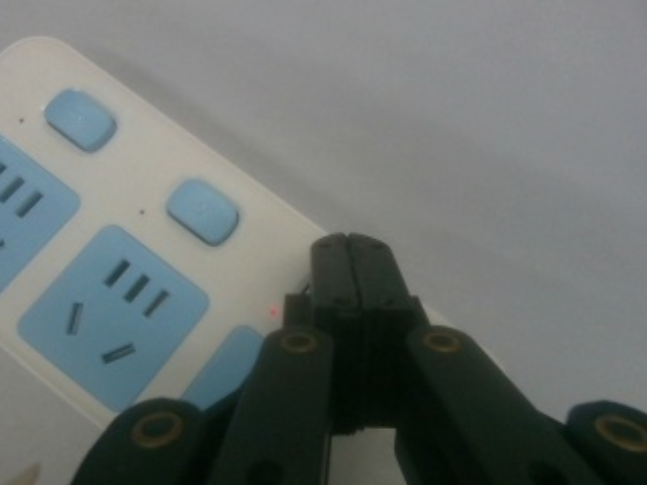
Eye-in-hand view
How wide should I open the fingers to get around the blue switch at (79, 116) (centimeters)?
Answer: 1.2 cm
I'd like the distance from the camera to the blue switch at (79, 116).
[a] 23.6 cm
[b] 11.5 cm
Answer: b
